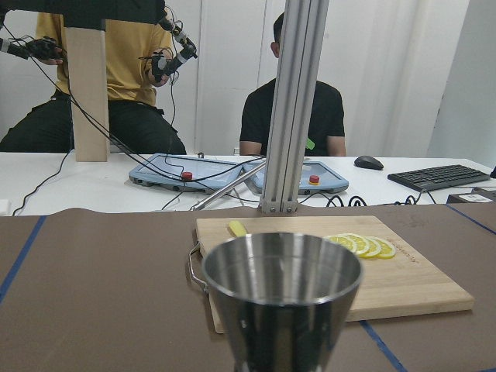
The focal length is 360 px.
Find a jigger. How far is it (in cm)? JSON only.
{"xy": [274, 318], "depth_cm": 20.2}
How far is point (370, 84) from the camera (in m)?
2.69
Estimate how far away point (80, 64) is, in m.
1.05
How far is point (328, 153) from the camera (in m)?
1.65
